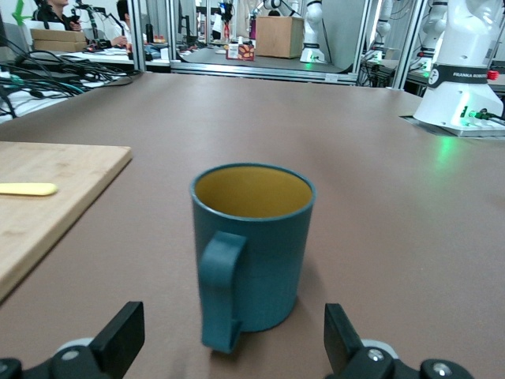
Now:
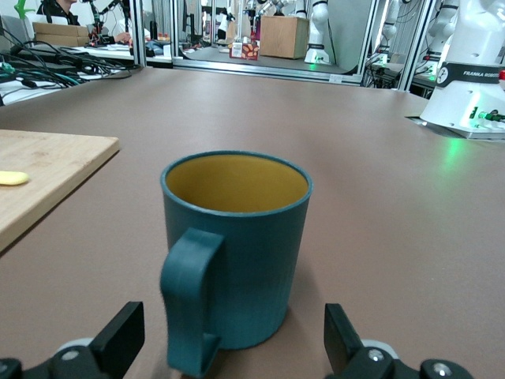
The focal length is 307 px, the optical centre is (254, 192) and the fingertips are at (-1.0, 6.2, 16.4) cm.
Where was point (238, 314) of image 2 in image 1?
[256, 302]
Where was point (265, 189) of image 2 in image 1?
[275, 193]
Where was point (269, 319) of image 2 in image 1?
[281, 306]
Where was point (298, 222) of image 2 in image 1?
[305, 224]
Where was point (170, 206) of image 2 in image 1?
[199, 213]
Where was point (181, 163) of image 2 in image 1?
[205, 176]
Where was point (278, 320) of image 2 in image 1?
[288, 307]
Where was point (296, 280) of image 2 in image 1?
[303, 274]
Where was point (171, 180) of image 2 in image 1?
[198, 191]
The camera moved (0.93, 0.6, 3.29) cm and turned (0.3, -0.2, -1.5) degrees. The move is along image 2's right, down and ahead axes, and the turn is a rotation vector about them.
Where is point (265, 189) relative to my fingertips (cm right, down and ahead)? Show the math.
Match in image 1: (275, 193)
Lens distortion: small
Corrected for the turn = (275, 193) rotated by (-0.3, 0.2, 1.5) degrees = (276, 195)
Shift in x = 276 - 265 = 11 px
Pixels from centre = 276 - 254 = 22 px
Depth = (focal length * move right - pixels from centre * move ahead) / shift = (307 * 0.93 - 22 * 3.29) / 11 = (285.51 - 72.38) / 11 = 213.13 / 11 = 19.4 cm
Right of the camera = (x - centre x) * depth / focal length = (265 - 254) * 19.4 / 307 = 0.7 cm
Down from the camera = (y - centre y) * depth / focal length = (189 - 192) * 19.4 / 307 = -0.2 cm
From the fingertips = (right, down, depth) - fingertips = (0.7, -0.2, 19.4) - (-1.0, 6.2, 16.4) = (1.7, -6.4, 3.0) cm
Between the fingers? no
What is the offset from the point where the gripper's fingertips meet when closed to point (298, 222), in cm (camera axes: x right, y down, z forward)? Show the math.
Match in image 1: (305, 224)
Lens distortion: small
Corrected for the turn = (305, 224) rotated by (-0.3, 0.2, 1.5) degrees = (305, 227)
Shift in x = 305 - 298 = 7 px, too small to triangulate
Depth ~ 15.4 cm
Right of the camera = (x - centre x) * depth / focal length = (298 - 254) * 15.4 / 307 = 2.2 cm
Down from the camera = (y - centre y) * depth / focal length = (222 - 192) * 15.4 / 307 = 1.5 cm
From the fingertips = (right, down, depth) - fingertips = (2.2, 1.5, 15.4) - (-1.0, 6.2, 16.4) = (3.2, -4.7, -1.0) cm
Between the fingers? no
